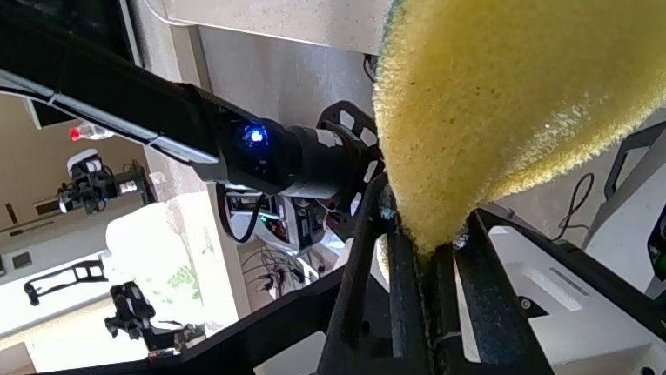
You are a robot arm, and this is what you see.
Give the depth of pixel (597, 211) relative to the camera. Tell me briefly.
Maybe 123 cm.

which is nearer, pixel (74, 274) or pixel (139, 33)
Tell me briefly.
Pixel (139, 33), by the look of it.

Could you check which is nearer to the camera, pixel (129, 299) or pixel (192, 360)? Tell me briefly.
It's pixel (192, 360).

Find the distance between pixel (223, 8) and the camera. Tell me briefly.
Maybe 94 cm.

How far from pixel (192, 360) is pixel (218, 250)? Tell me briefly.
Best guess: 119 cm.

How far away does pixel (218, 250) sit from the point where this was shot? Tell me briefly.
Close to 148 cm.

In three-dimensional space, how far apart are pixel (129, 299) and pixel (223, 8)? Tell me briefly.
approx 196 cm

